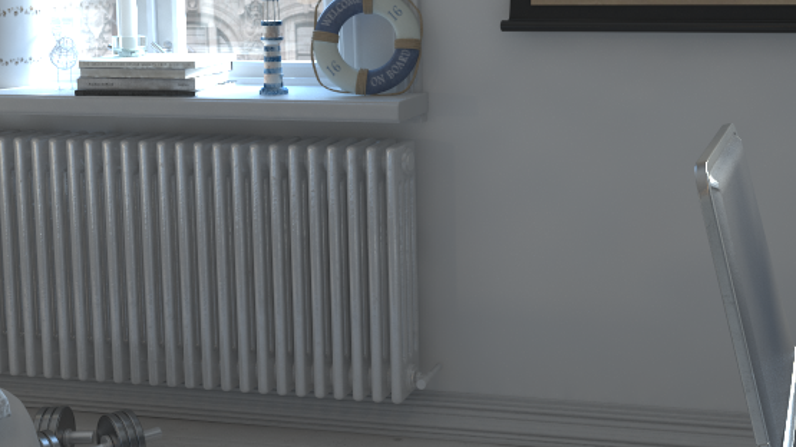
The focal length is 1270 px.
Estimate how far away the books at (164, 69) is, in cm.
280.0
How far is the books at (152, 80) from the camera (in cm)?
281.1
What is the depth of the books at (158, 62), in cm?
279.7
